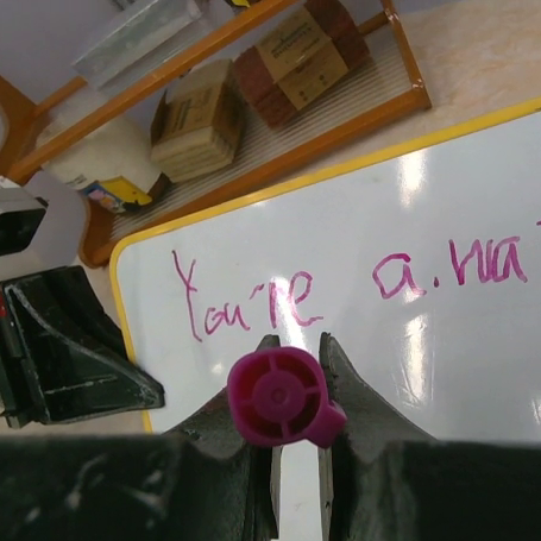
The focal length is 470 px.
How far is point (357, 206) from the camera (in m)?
0.229
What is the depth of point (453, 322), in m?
0.211
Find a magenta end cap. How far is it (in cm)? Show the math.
Position in the image: (281, 406)
Edge pixels: (228, 397), (327, 397)
Apparent span = 327 − 228 = 99 px
Actual span ≈ 1.6 cm
Depth = focal length × actual span ÷ apparent span = 470 × 1.6 ÷ 99 = 7.6 cm
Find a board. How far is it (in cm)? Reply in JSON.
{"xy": [497, 272], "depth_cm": 20.0}
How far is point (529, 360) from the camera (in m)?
0.197
